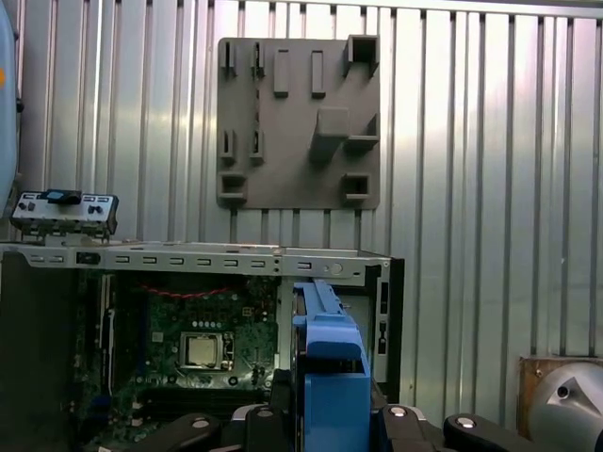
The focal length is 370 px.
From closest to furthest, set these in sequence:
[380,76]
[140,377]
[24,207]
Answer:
[24,207]
[140,377]
[380,76]

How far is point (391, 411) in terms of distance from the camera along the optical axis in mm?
114

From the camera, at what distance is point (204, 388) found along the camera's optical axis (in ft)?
1.49

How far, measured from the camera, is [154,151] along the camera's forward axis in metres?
0.47

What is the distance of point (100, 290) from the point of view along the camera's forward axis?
44.7 centimetres

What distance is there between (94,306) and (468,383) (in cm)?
48.4

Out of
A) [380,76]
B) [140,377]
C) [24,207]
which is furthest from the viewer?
[380,76]

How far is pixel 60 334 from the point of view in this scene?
16.79 inches

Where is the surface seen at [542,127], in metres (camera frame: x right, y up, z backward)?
(0.321, 0.138, -0.492)

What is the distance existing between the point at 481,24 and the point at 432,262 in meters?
0.32

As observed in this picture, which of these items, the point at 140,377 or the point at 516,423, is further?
the point at 516,423

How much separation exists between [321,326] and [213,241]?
37.0 cm

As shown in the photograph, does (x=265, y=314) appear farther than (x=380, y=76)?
No

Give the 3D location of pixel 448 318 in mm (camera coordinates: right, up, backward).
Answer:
(190, -115, -483)

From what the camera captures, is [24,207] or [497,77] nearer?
[24,207]

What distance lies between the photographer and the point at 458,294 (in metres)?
0.48

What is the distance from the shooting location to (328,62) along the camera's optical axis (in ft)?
1.54

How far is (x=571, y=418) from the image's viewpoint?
0.43m

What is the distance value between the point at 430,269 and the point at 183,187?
1.098ft

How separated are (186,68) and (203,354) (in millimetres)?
362

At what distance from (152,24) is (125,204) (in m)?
0.23

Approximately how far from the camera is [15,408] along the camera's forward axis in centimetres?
34.2

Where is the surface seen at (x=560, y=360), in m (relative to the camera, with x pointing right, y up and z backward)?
(0.333, -0.167, -0.475)
